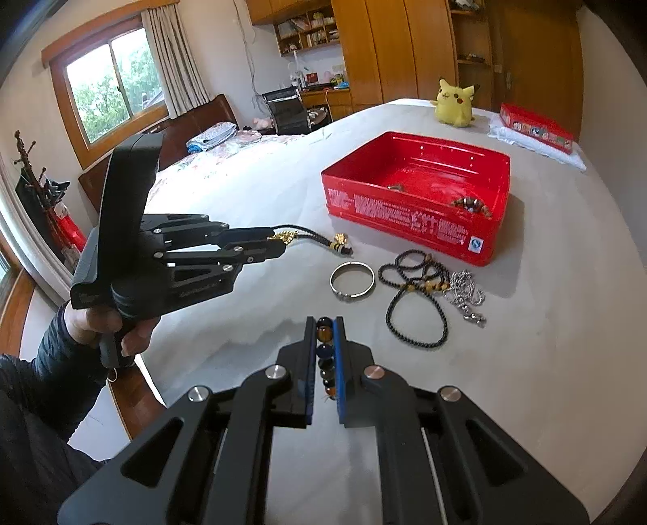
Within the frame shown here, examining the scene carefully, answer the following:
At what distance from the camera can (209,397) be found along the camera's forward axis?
6.4 cm

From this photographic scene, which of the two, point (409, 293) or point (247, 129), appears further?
point (247, 129)

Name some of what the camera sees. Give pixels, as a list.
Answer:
- silver bangle [352, 280]
- multicoloured bead bracelet [326, 351]

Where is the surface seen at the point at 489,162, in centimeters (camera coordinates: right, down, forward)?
(29.2, -18.2, 34.2)

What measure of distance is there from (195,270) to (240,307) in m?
0.135

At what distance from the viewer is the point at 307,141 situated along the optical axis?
67.6 cm

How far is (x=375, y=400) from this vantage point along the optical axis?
7.1 cm

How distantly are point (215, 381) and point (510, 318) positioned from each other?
30.7cm

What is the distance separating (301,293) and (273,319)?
4.3 cm

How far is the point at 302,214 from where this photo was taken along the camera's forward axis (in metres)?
0.389

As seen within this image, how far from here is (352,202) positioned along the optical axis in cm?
32.8

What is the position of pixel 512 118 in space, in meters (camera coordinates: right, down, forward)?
(0.575, -0.447, 0.493)

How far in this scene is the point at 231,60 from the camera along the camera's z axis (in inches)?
79.85

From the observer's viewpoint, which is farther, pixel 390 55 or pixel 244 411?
pixel 390 55

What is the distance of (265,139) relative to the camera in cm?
199.7

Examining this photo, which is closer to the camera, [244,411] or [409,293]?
[244,411]

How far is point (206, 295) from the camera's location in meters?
0.155

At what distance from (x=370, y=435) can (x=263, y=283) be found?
210 mm
